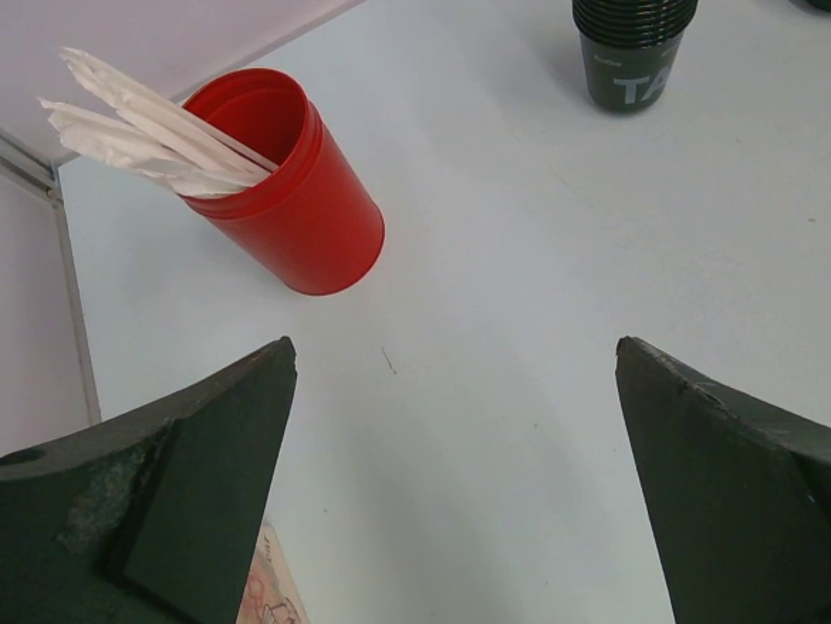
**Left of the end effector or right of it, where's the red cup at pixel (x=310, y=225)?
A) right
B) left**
B

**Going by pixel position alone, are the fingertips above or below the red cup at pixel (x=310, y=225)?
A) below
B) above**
A

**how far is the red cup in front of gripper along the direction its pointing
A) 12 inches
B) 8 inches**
B

